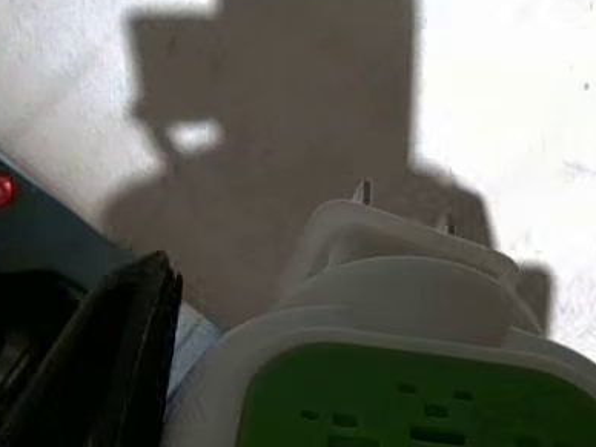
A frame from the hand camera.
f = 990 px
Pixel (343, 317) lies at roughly 4.1 in from the camera.
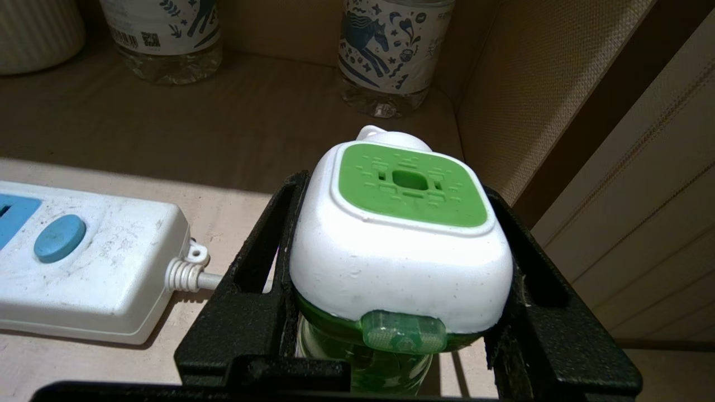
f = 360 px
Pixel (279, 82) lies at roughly 10.6 in from the camera.
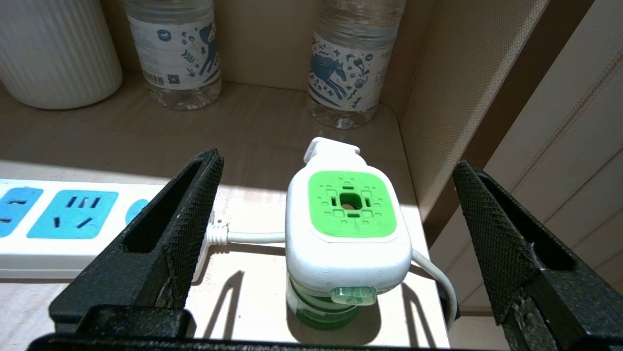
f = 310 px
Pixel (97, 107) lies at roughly 11.1 in from the camera.
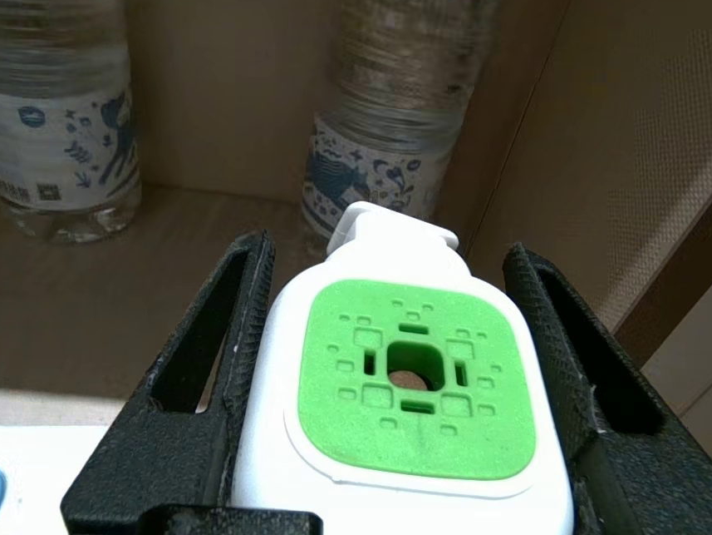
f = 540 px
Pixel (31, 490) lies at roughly 6.0 in from the camera.
